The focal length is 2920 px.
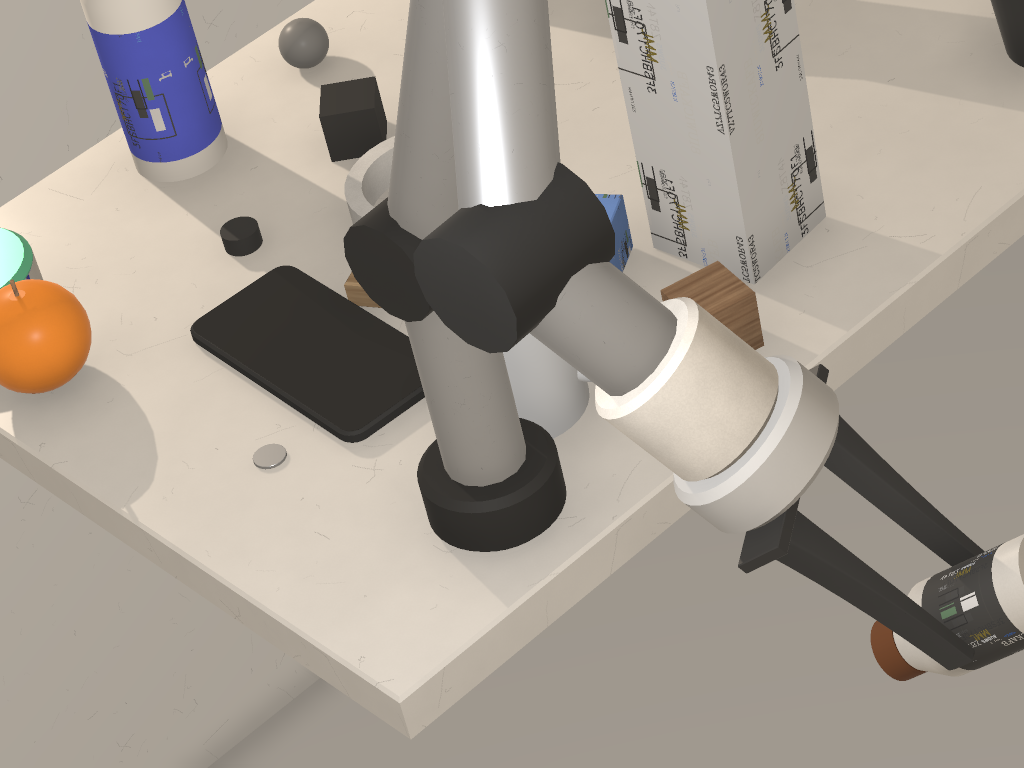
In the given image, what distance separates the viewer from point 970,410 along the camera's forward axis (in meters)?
2.82

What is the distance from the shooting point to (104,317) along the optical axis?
1.69m

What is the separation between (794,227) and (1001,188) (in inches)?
4.69

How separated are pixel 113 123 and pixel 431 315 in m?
0.95

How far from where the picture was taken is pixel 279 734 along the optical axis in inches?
104.80

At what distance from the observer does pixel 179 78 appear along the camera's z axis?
1.74 m

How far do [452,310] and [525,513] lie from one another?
314 millimetres

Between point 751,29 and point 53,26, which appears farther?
point 53,26

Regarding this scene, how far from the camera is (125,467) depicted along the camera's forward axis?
1.58m

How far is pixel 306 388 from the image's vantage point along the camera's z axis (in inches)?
62.68

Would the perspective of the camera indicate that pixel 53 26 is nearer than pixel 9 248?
No

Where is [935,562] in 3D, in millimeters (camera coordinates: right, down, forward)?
(387, 163, 2672)

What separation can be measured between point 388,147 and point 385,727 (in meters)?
1.02

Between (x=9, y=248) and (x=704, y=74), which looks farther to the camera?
(x=9, y=248)

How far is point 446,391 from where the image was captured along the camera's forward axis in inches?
56.12

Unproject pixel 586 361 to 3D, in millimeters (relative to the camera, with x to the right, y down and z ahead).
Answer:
(30, -9, 1171)

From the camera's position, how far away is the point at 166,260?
1721 mm

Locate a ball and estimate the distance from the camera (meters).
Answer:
(303,43), 1.827 meters

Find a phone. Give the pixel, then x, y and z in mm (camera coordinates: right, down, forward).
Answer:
(315, 352), at (-109, -17, 1615)
